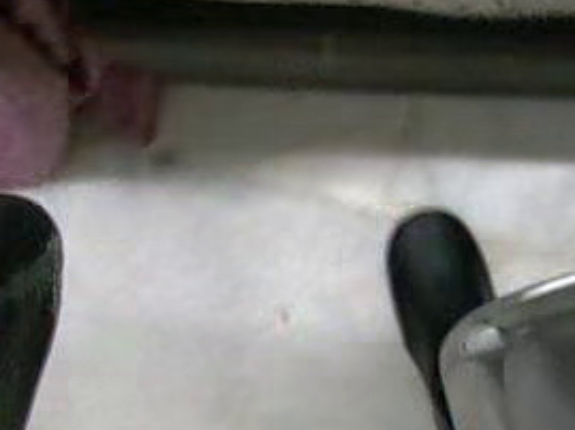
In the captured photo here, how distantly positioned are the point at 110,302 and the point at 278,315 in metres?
0.130

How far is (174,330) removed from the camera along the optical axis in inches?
25.61

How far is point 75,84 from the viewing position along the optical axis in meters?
0.528

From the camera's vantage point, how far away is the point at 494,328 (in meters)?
0.281

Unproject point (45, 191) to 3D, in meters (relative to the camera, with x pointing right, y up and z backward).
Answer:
(-0.187, 0.018, -0.665)

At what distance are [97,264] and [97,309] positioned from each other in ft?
0.112

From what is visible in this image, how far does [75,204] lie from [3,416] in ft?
1.961

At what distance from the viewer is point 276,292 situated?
640 mm

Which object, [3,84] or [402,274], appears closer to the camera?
[3,84]

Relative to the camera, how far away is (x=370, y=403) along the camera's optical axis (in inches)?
24.75

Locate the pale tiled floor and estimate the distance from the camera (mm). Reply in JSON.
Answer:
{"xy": [231, 396], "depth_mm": 642}

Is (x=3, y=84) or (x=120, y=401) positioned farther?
(x=120, y=401)

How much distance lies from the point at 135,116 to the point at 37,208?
543mm

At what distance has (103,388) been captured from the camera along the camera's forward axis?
65.7 cm

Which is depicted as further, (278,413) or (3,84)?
(278,413)

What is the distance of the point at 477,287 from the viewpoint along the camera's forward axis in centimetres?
59.2

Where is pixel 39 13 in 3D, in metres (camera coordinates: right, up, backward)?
(-0.114, 0.092, -0.394)

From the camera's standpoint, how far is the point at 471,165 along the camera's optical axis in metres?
0.621
